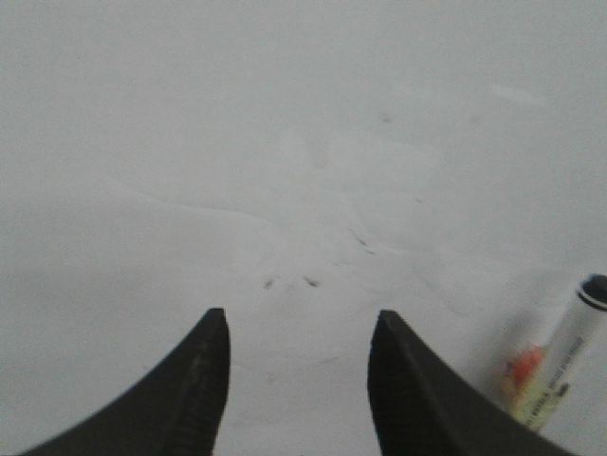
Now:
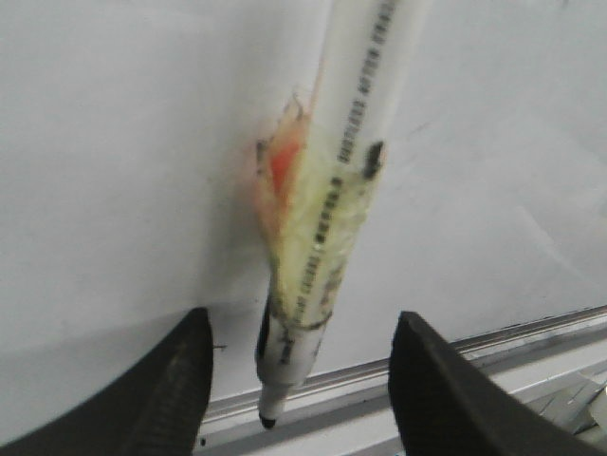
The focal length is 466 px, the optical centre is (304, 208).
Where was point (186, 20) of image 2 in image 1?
[490, 318]
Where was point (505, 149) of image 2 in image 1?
out of view
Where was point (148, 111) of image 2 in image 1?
[466, 344]
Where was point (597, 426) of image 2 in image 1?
out of view
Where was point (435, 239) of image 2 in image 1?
[594, 410]
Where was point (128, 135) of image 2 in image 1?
[456, 351]
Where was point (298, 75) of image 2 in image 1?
[531, 335]
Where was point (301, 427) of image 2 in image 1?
out of view
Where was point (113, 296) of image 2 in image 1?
hidden
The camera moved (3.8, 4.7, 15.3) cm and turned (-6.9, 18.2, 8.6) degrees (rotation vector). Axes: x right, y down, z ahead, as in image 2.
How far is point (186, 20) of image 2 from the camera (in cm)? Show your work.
In image 1: (490, 318)
Lens distortion: small
Corrected for the turn = (490, 318) rotated by (6.9, -18.2, -8.6) degrees = (340, 238)
Parallax in y = 238 - 20 = 218 px
Pixels from centre = 238 - 208 = 30 px
Depth = (focal length * move down - pixels from centre * move ahead) / parallax = (466 * 4.7 - 30 * 15.3) / 218 = (2190.2 - 459) / 218 = 1731.2 / 218 = 7.9 cm
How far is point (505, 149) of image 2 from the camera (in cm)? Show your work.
In image 1: out of view, so can't triangulate
Depth by eye ≈ 14.2 cm
